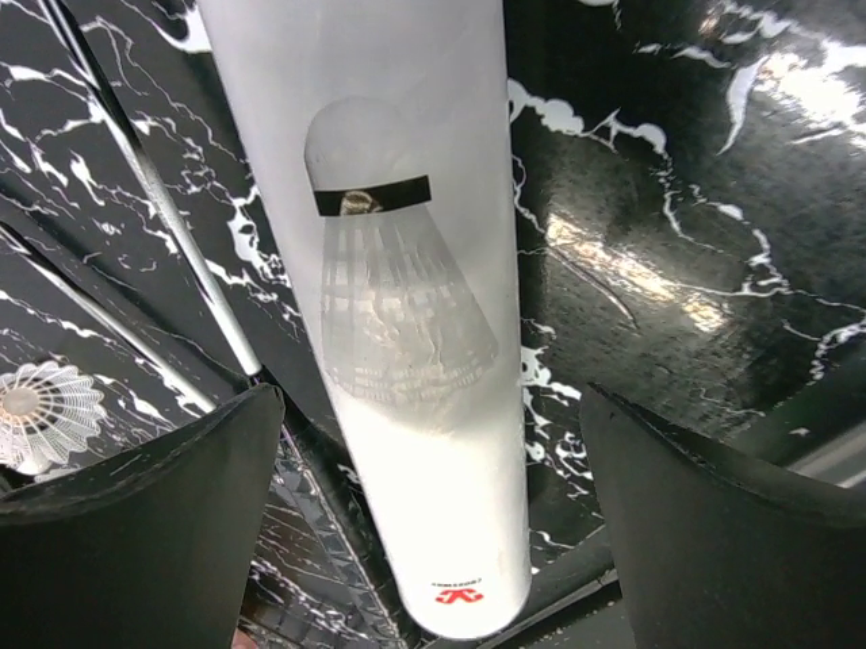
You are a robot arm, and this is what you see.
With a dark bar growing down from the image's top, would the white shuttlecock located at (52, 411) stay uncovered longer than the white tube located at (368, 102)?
yes

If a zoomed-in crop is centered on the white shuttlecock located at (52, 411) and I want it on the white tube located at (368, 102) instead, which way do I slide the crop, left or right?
right

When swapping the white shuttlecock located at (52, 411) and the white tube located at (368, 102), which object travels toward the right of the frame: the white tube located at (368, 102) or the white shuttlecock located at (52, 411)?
the white shuttlecock

